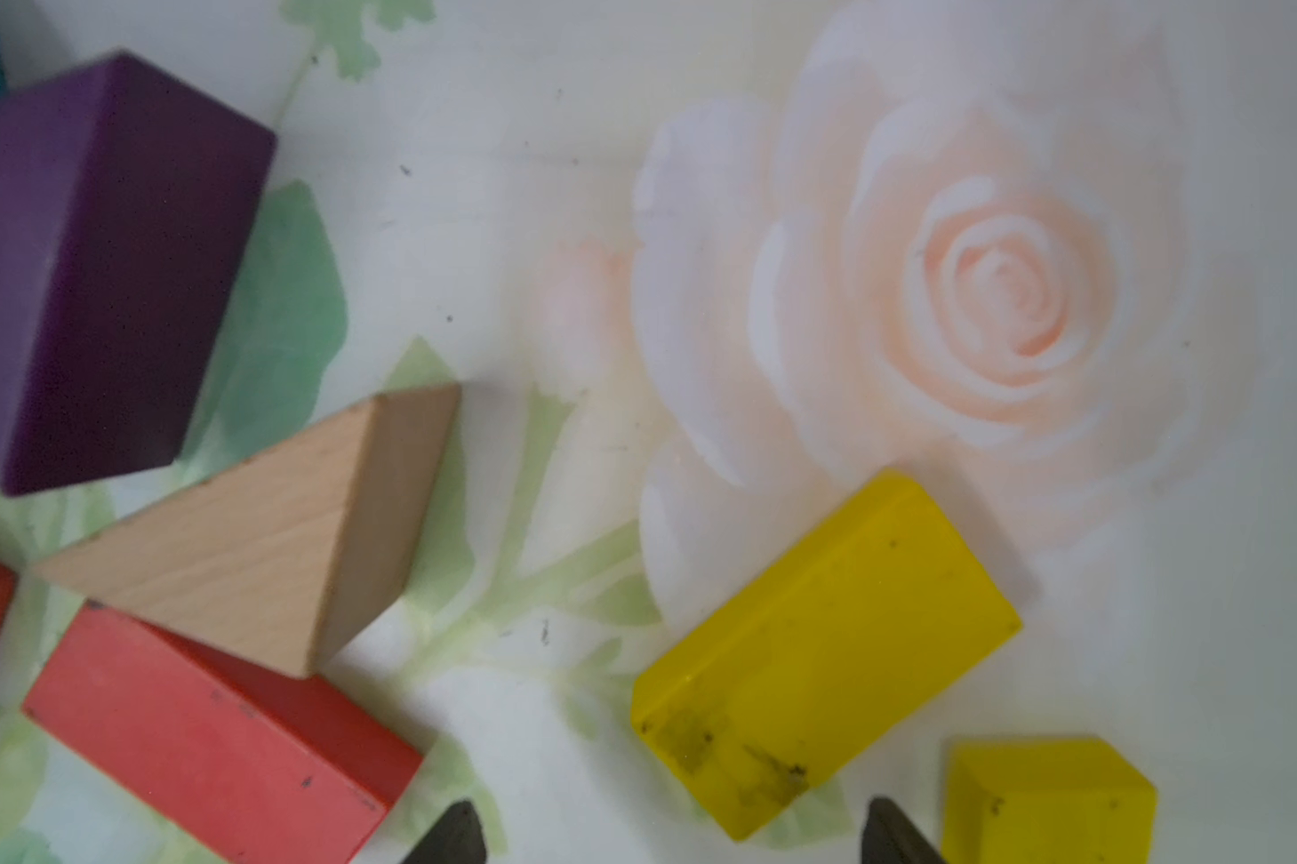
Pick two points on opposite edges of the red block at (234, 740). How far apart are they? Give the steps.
True size ≈ 6.1 cm
Edge pixels: (72, 624), (368, 837)
Apparent size = √((368 - 72)² + (837 - 624)²) = 365 px
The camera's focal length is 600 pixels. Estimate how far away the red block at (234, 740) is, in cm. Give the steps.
Depth = focal length · true size / apparent size = 600 · 6.1 / 365 = 10.0 cm
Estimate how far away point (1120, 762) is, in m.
0.108
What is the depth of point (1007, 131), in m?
0.098
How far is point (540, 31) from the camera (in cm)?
9.7
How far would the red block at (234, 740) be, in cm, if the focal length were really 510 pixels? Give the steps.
Depth = focal length · true size / apparent size = 510 · 6.1 / 365 = 8.5 cm
